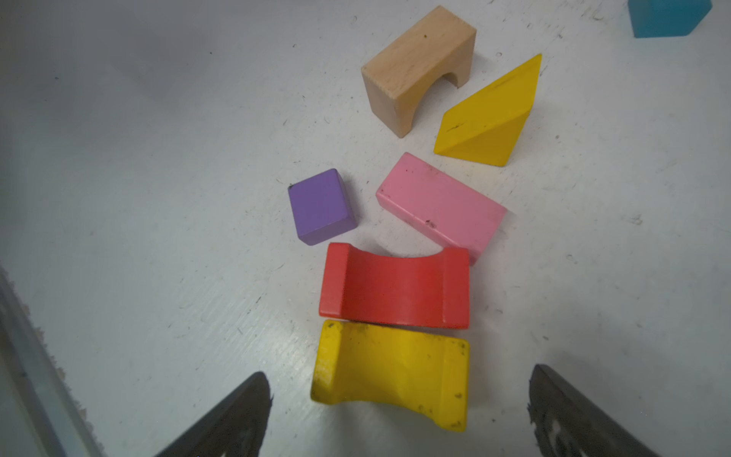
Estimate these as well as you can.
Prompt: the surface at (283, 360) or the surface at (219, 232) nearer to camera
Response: The surface at (283, 360)

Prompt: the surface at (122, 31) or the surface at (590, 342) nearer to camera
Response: The surface at (590, 342)

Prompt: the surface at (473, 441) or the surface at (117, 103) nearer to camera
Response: The surface at (473, 441)

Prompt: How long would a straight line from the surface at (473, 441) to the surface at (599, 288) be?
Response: 3.4 inches

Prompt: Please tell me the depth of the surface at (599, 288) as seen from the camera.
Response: 4.6 inches

